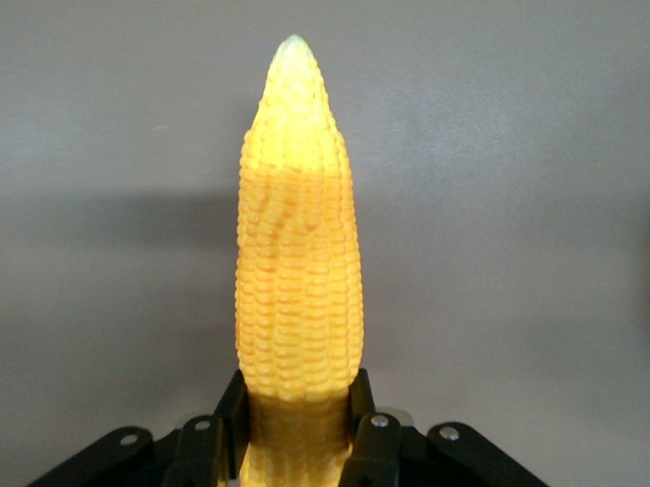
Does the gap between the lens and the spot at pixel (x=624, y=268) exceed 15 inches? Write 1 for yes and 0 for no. 0
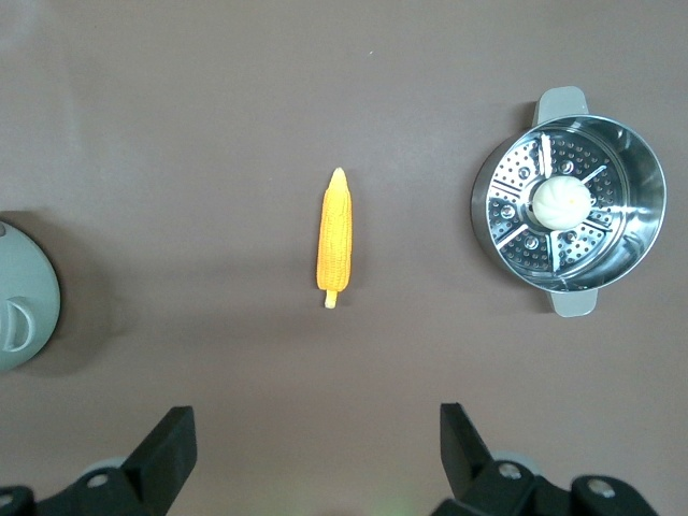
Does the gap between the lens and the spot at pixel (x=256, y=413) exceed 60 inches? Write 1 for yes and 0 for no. 0
